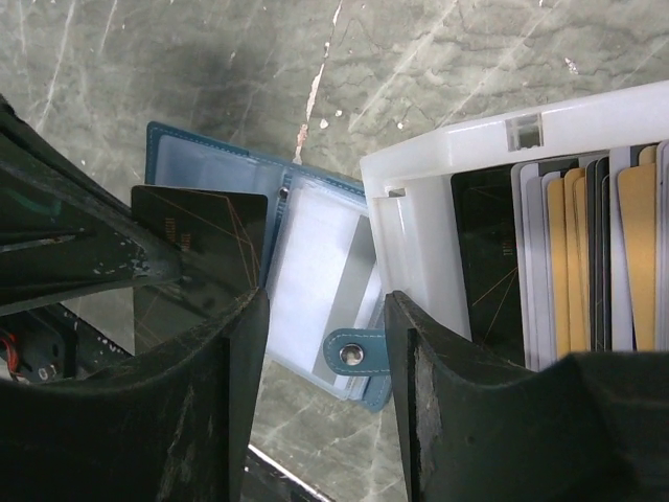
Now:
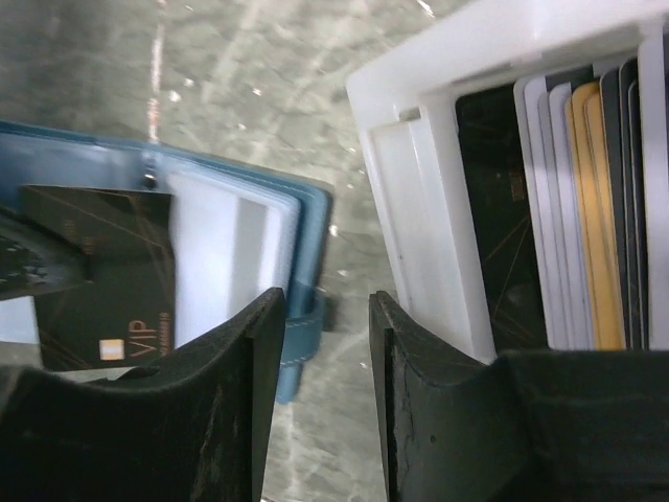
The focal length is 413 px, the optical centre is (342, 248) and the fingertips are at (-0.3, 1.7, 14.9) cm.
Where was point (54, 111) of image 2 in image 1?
[215, 127]
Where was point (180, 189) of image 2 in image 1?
[304, 203]
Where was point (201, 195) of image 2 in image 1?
[323, 210]
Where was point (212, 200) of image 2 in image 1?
[333, 215]
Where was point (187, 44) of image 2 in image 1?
[343, 81]
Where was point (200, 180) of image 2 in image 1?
[325, 196]
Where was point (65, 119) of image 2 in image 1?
[223, 135]
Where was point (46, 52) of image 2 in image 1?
[219, 80]
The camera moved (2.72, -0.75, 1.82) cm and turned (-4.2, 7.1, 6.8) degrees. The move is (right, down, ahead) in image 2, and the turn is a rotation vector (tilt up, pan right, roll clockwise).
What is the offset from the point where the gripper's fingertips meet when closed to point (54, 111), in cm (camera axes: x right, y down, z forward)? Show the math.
Match in image 1: (215, 127)
Lens distortion: small
Without the rotation = (215, 127) rotated by (4.2, -7.1, -6.8) degrees = (136, 107)
Disparity in x = 136 - 54 = 82 px
Pixels from centre = 136 - 342 = -206 px
Depth = (focal length × move right - pixels from centre × move ahead) / disparity = (413 × 2.72 - (-206) × 1.82) / 82 = (1123.36 - (-374.92)) / 82 = 1498.28 / 82 = 18.3 cm
Right of the camera ≈ -12.9 cm
Down from the camera ≈ -6.2 cm
Offset = (right, down, depth) - fingertips = (-12.9, -6.2, 18.3) - (-0.3, 1.7, 14.9) = (-12.6, -7.9, 3.4) cm
Between the fingers? no
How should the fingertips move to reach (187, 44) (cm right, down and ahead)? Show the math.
Match in image 1: (343, 81)
Lens distortion: small
Without the rotation = (343, 81) rotated by (4.2, -7.1, -6.8) degrees = (268, 47)
Disparity in x = 268 - 187 = 81 px
Pixels from centre = 268 - 342 = -74 px
Depth = (focal length × move right - pixels from centre × move ahead) / disparity = (413 × 2.72 - (-74) × 1.82) / 81 = (1123.36 - (-134.68)) / 81 = 1258.04 / 81 = 15.5 cm
Right of the camera = (x - centre x) × depth / focal length = (187 - 342) × 15.5 / 413 = -5.8 cm
Down from the camera = (y - centre y) × depth / focal length = (44 - 248) × 15.5 / 413 = -7.7 cm
Offset = (right, down, depth) - fingertips = (-5.8, -7.7, 15.5) - (-0.3, 1.7, 14.9) = (-5.5, -9.4, 0.6) cm
Between the fingers? no
